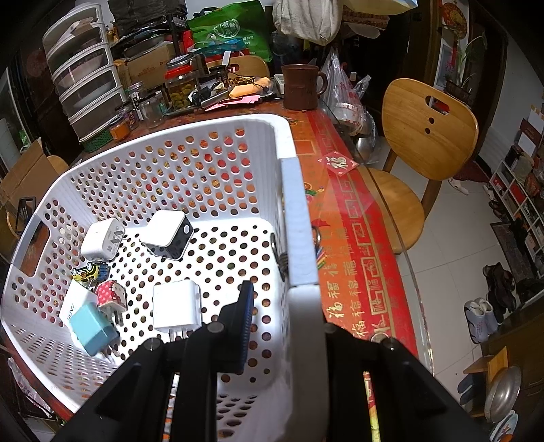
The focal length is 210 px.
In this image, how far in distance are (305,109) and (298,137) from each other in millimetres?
149

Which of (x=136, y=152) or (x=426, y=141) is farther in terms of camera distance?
(x=426, y=141)

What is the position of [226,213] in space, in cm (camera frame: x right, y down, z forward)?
(-4.9, -2.3, 23.4)

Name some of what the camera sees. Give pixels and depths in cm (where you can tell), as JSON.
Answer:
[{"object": "pink dotted plug", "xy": [111, 299], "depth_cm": 16.0}, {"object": "brown mug", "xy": [301, 87], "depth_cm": 40.3}, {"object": "white perforated basket", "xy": [190, 143], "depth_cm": 16.8}, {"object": "light blue charger", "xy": [92, 328]}, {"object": "wooden chair", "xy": [422, 143], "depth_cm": 58.5}]

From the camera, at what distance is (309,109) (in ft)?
1.48

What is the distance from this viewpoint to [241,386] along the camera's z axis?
0.452ft

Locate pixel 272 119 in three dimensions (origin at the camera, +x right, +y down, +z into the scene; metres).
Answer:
(0.002, -0.087, 0.143)

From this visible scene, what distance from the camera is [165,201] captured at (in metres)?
0.23

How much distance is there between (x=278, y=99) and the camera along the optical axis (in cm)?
51.1

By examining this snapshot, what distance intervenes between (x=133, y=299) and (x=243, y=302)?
0.17m

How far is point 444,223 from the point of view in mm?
1127

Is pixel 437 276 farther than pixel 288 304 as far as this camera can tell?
Yes

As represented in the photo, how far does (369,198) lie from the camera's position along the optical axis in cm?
26.1

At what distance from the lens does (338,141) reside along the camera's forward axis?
354 millimetres

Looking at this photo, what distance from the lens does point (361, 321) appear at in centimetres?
17.2

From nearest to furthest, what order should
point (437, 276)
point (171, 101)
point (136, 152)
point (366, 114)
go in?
point (136, 152)
point (171, 101)
point (366, 114)
point (437, 276)

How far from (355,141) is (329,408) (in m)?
0.94

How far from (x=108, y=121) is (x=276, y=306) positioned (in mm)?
784
